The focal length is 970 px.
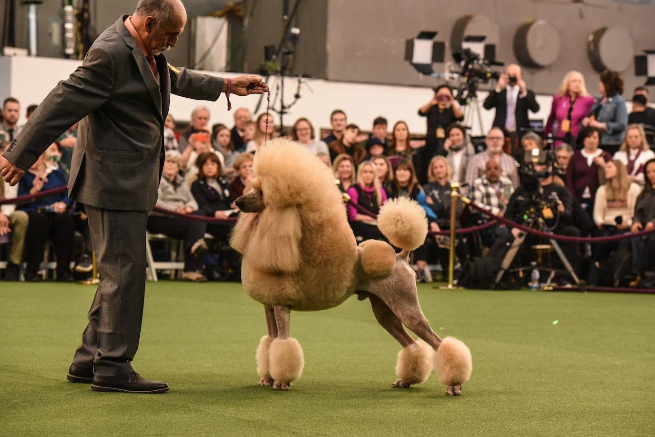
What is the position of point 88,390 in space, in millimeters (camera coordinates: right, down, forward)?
(-1097, 788, 4434)

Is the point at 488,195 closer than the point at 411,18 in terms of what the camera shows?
Yes

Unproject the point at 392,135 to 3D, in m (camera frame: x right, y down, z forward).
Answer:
(0.90, -1.16, 13.48)

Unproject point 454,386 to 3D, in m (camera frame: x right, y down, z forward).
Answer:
(0.60, 0.80, 4.62)

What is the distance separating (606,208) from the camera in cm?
1196

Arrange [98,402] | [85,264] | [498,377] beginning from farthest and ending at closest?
1. [85,264]
2. [498,377]
3. [98,402]

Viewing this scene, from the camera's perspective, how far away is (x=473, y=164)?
1254 cm

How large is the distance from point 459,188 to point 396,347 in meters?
6.45

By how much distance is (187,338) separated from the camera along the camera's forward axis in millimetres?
6559

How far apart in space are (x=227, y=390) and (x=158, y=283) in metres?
6.34

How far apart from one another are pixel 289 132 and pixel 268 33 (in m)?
3.22

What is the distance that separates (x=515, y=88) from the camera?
1398 cm

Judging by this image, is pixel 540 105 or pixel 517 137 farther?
pixel 540 105

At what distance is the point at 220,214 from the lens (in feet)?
36.9

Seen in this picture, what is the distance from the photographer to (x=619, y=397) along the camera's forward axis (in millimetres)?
4562

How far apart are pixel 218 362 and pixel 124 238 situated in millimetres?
1366

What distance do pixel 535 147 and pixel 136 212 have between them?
27.3ft

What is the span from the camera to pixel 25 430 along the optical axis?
3.54 meters

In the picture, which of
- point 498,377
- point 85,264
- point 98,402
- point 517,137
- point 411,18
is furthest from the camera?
point 411,18

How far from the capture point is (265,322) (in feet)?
25.2

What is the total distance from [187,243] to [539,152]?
4.28m

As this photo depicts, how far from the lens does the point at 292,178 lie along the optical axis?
446 cm
